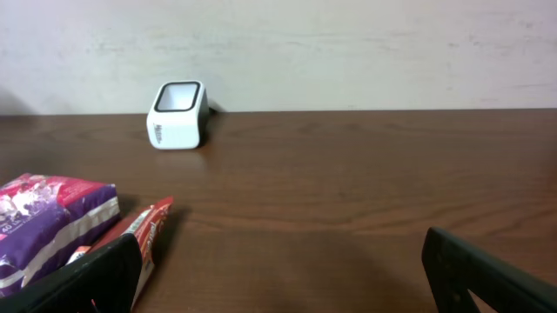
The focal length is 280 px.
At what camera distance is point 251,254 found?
0.960 feet

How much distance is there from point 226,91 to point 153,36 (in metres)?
0.174

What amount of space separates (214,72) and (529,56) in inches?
23.20

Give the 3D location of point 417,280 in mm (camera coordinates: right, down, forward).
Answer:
(130, 115, 257)

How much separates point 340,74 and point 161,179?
38.0 centimetres

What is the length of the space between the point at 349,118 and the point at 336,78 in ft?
0.274

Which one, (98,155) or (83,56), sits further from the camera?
(83,56)

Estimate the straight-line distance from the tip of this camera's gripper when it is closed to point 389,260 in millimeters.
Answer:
225

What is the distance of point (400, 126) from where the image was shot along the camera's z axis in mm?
518

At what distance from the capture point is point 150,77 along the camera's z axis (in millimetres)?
591

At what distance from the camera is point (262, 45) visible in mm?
539

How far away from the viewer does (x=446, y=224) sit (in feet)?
1.021

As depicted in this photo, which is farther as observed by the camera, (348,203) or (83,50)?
(83,50)

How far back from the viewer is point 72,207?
0.288m

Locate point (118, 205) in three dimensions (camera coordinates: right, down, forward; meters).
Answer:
(-0.206, 0.066, 0.368)

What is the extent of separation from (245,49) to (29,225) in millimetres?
428

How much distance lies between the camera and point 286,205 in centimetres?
35.4

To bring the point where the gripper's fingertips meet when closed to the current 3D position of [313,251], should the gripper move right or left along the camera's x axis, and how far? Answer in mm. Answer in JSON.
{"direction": "right", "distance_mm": 39}

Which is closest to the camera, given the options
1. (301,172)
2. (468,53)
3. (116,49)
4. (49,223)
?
(49,223)

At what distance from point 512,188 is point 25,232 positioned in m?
0.539

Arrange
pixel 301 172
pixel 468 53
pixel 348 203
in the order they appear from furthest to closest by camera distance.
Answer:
pixel 468 53, pixel 301 172, pixel 348 203

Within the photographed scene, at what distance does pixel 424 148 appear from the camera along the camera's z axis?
45.1 cm

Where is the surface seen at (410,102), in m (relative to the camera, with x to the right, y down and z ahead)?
(0.273, -0.108, 0.572)

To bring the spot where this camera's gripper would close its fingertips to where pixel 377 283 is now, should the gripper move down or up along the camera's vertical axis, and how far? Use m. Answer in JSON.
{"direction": "down", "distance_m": 0.082}

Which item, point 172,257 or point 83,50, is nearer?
point 172,257

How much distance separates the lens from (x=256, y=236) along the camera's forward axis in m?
0.313

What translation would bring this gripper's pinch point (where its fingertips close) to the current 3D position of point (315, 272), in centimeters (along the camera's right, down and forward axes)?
(3.8, 7.8, 17.6)
